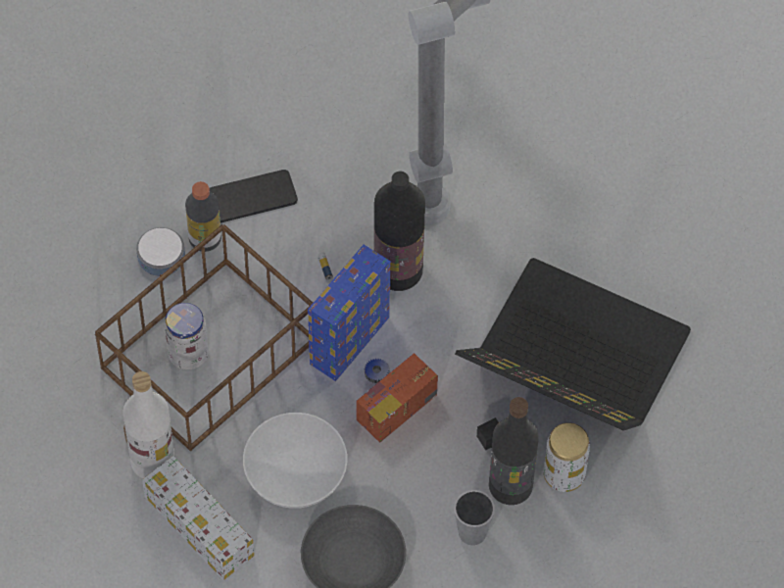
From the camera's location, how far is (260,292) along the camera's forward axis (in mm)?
5193

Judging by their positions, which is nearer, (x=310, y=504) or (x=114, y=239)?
(x=310, y=504)

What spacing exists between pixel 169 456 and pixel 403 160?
746mm

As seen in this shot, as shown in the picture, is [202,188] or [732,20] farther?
[732,20]

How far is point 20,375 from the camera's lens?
5.120m

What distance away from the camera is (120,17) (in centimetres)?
548.8

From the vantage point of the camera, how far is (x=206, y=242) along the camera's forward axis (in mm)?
5103

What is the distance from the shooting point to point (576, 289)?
519.9cm

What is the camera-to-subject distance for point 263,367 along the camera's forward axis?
5131 mm

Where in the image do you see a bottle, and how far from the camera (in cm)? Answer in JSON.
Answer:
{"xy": [514, 456], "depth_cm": 484.3}

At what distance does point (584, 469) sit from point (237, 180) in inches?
33.61

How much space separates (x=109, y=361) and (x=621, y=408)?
2.937 ft

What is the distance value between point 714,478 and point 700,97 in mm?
777

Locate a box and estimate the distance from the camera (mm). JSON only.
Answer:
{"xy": [397, 397], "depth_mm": 5020}

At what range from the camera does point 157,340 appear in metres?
5.156

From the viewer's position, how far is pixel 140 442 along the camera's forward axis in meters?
4.899

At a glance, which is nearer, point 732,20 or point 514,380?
point 514,380

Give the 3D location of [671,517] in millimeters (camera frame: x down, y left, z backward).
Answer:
(381, -476, -4998)

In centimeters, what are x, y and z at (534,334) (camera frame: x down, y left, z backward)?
(7.1, -25.0, -515.5)
